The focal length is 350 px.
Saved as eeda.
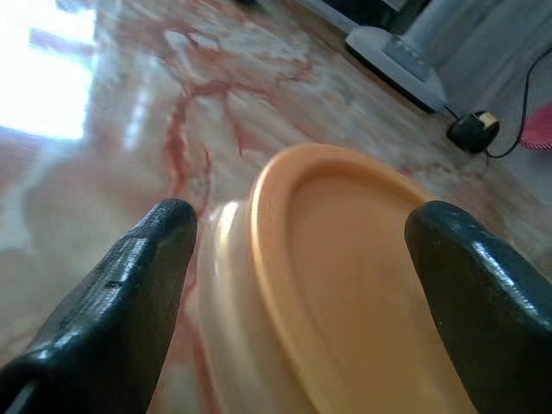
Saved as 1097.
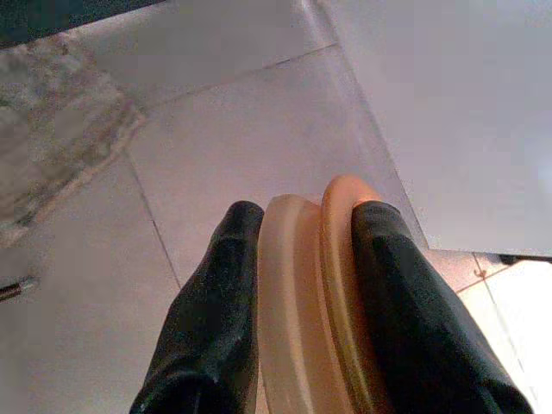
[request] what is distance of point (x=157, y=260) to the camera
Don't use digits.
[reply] Sixty-seven centimetres.
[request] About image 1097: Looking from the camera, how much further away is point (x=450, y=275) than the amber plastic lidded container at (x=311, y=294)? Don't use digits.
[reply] Sixty-seven centimetres.
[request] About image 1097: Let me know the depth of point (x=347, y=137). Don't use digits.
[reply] Seventy-four centimetres.
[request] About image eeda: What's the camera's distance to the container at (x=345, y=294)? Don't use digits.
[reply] Ten centimetres.
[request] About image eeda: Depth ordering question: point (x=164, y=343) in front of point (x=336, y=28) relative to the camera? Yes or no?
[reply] Yes.
